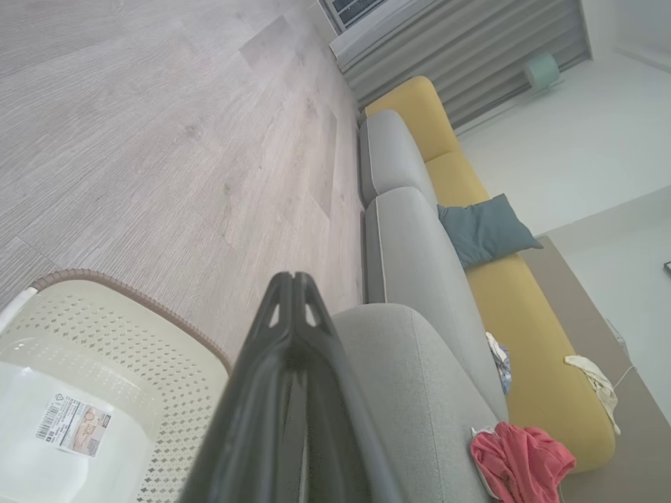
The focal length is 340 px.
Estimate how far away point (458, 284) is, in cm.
143.4
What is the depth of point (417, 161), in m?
2.186
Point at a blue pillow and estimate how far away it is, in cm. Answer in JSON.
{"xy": [488, 235], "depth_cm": 187.5}
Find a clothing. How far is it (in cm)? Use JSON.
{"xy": [523, 462], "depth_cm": 49.4}
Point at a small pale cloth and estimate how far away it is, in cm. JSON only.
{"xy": [600, 383], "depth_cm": 130.6}
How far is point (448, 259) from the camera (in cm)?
150.8
